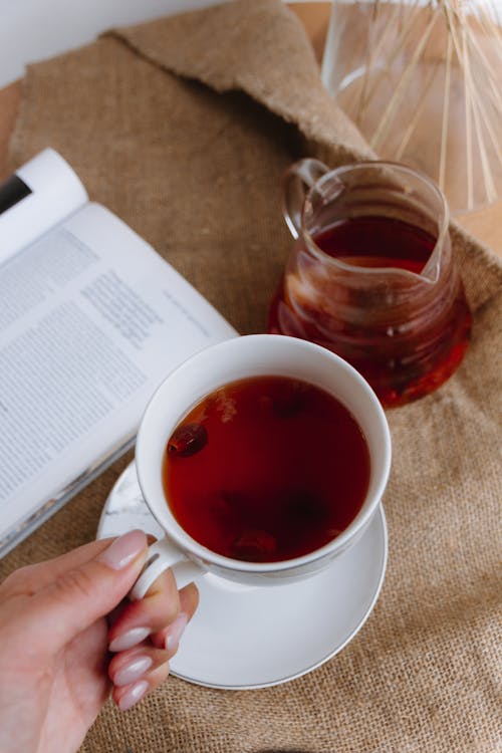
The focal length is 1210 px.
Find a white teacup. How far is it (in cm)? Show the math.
Location: (210, 381)
Endpoints: (140, 597), (326, 350)
Span in the image = √((326 - 140)² + (597 - 350)²) = 309 px
Actual span ≈ 13.3 cm
Depth = focal length · actual span / span in the image = 1210 · 13.3 / 309 = 52.1 cm
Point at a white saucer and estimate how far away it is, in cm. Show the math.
Location: (266, 611)
Endpoints: (97, 535), (358, 628)
Span in the image = √((358 - 97)² + (628 - 535)²) = 277 px
Actual span ≈ 13.0 cm
Depth = focal length · actual span / span in the image = 1210 · 13.0 / 277 = 56.8 cm
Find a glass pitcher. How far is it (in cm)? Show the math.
Location: (373, 275)
Endpoints: (317, 161), (424, 394)
Span in the image = √((424 - 317)² + (394 - 161)²) = 256 px
Actual span ≈ 12.8 cm
Depth = focal length · actual span / span in the image = 1210 · 12.8 / 256 = 60.5 cm
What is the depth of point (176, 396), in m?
0.531
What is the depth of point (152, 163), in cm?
75.1
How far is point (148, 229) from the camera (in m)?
0.727
